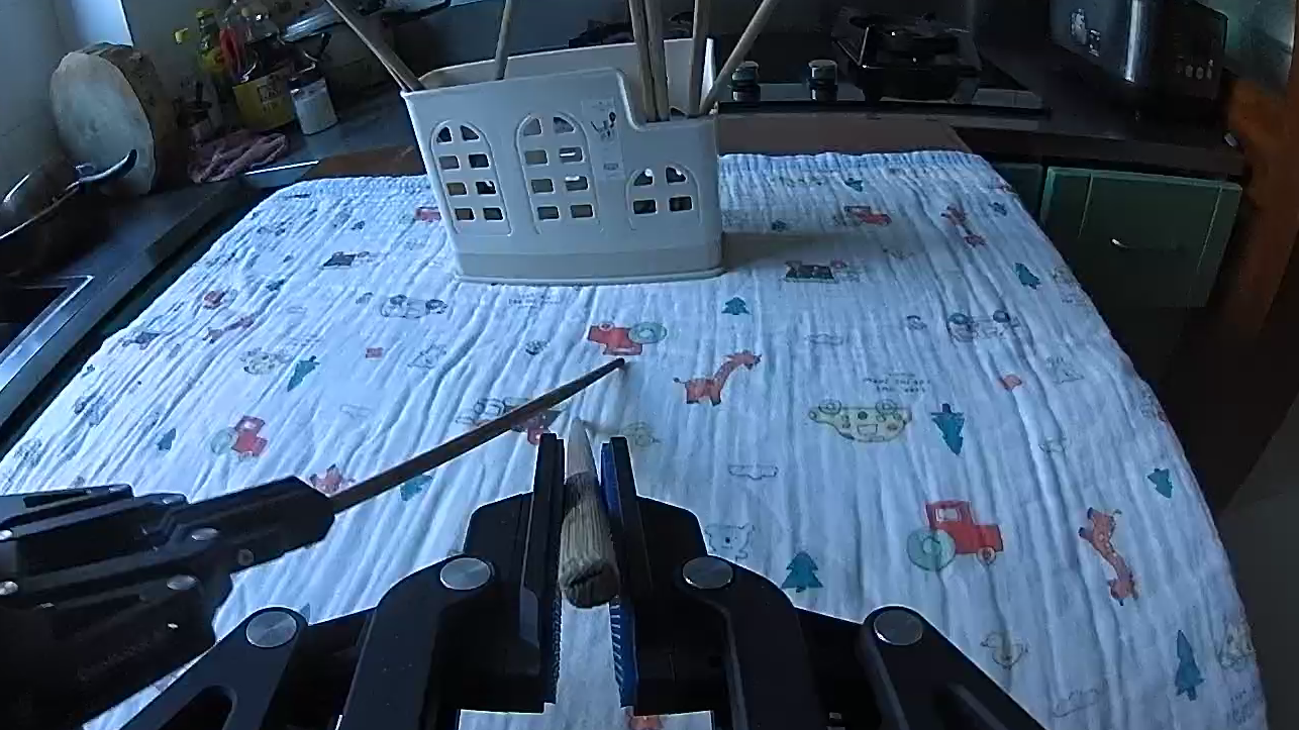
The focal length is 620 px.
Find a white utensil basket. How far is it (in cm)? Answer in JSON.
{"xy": [551, 179], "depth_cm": 37.7}
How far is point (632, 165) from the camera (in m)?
0.363
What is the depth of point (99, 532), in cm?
14.0
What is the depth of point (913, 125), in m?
0.577
